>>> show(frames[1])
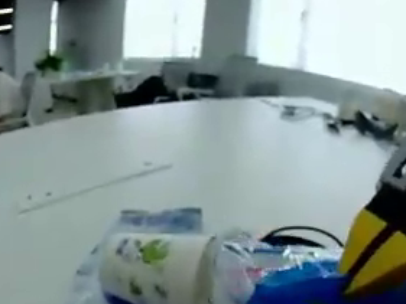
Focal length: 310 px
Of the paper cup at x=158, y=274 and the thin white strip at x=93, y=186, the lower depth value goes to the paper cup.
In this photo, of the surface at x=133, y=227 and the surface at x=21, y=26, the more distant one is the surface at x=21, y=26.
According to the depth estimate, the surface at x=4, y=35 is 459 cm from the camera.
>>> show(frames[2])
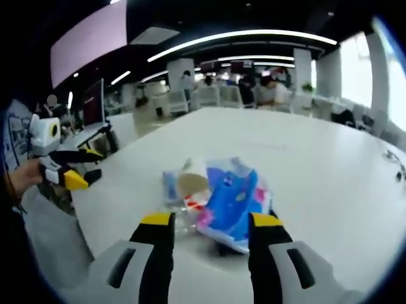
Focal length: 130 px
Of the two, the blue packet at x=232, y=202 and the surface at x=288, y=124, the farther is the surface at x=288, y=124.
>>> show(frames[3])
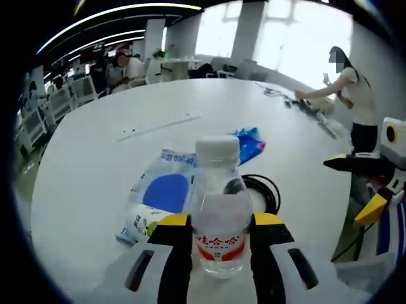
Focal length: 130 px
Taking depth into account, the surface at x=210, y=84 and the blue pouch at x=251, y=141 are 66 cm apart.
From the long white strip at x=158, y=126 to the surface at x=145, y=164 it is 16 cm.
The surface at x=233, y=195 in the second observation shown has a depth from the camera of 22 cm.
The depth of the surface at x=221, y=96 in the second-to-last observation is 253 cm.
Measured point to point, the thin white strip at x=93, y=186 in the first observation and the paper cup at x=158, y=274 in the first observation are 31 cm apart.
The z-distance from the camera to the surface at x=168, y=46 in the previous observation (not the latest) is 338 cm.
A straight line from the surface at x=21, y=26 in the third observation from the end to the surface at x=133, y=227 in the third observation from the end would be 585 cm long.
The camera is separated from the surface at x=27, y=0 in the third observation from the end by 447 cm.
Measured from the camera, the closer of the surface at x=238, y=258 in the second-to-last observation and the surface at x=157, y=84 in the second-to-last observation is the surface at x=238, y=258 in the second-to-last observation.
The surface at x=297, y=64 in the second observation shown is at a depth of 357 cm.
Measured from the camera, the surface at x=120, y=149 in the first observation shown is 67 cm away.
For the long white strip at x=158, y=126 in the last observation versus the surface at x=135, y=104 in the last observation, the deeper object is the surface at x=135, y=104 in the last observation.
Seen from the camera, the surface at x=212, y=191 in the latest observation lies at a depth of 9 cm.
